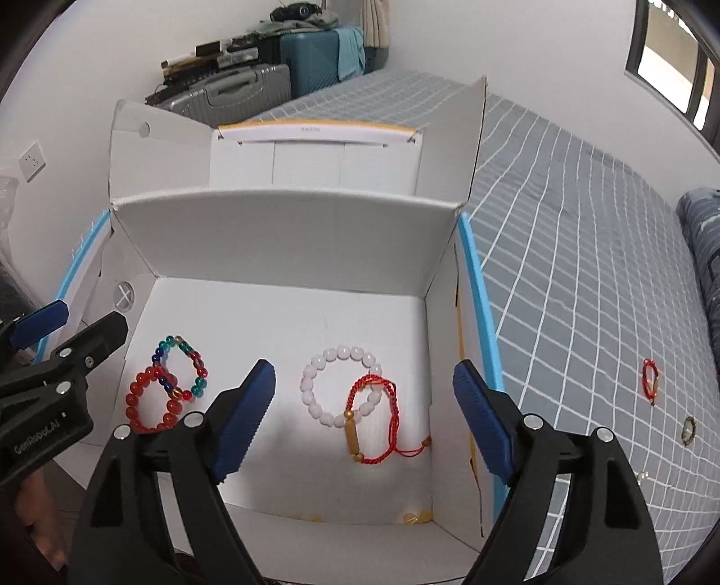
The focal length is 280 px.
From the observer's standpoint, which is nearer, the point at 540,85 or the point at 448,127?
the point at 448,127

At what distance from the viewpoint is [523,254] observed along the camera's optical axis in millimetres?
362

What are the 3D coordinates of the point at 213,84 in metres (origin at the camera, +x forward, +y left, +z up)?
(0.522, 0.437, 0.589)

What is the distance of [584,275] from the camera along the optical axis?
355 millimetres

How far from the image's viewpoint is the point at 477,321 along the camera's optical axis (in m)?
0.149

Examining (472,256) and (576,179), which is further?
(576,179)

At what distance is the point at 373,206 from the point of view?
0.651 ft

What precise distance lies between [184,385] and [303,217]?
19.4 cm

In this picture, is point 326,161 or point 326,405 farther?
point 326,161

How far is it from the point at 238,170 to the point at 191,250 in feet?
0.702

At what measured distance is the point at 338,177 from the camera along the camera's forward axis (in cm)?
39.4

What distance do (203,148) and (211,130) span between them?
0.133ft

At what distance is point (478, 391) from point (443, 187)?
22.0 centimetres

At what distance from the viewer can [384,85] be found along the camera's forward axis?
0.792 meters

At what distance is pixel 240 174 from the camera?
1.263 ft

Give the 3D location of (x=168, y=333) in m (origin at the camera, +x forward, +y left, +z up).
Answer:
(0.239, 0.214, -0.043)

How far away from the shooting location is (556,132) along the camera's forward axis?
2.309ft
